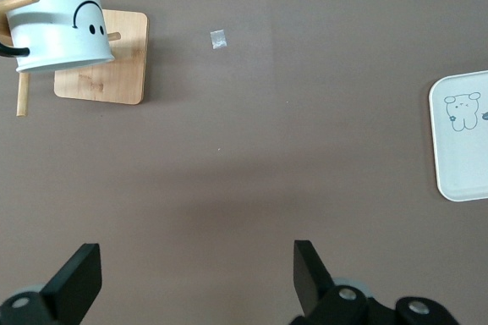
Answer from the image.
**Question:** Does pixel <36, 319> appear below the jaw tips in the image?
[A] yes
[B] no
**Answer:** [A]

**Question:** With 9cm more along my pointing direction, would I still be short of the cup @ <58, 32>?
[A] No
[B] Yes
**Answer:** [B]

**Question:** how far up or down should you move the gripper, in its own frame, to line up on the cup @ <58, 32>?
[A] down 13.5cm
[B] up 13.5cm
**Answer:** [B]

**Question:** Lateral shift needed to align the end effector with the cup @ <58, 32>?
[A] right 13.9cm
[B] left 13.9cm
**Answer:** [B]

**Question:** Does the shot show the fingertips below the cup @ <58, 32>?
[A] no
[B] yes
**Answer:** [B]

